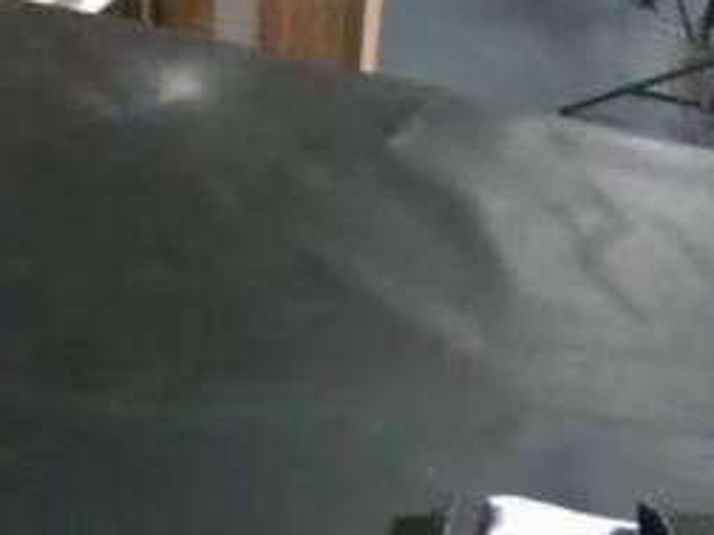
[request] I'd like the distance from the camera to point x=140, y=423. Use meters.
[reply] 0.247
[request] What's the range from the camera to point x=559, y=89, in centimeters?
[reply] 240.7
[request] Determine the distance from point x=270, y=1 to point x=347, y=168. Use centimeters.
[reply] 69.2
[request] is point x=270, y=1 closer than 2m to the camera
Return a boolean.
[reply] True
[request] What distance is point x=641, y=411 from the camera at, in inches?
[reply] 10.5
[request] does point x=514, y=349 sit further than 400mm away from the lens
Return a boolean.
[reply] False
